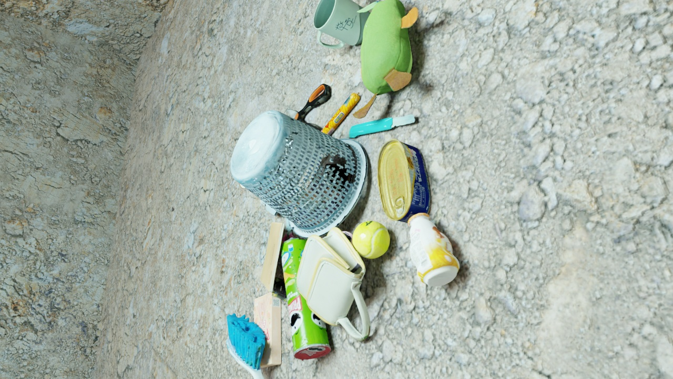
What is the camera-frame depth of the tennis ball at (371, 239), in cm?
83.4
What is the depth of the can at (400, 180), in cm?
81.1
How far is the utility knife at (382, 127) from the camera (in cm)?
93.0
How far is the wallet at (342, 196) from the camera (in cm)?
100.2
